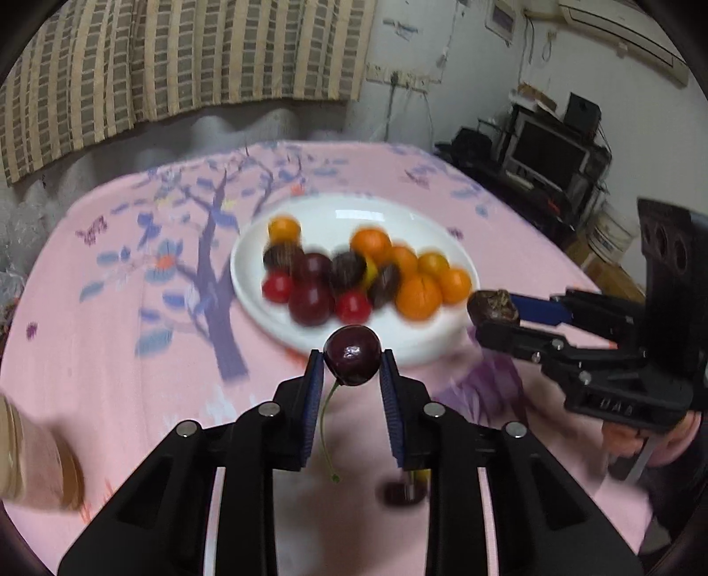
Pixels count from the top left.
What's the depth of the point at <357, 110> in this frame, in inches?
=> 38.0 inches
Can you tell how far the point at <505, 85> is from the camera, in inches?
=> 41.3 inches
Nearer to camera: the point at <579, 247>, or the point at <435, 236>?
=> the point at <435, 236>
